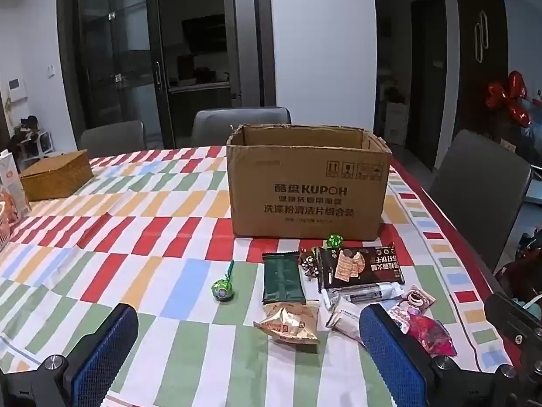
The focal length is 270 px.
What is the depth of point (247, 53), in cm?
143.5
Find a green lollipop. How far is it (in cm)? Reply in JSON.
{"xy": [223, 292], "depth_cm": 32.2}
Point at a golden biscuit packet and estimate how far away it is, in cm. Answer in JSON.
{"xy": [291, 324], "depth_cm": 25.5}
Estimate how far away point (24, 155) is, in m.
1.63
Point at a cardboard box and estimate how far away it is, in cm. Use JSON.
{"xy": [298, 182], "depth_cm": 36.6}
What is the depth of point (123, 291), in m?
0.35
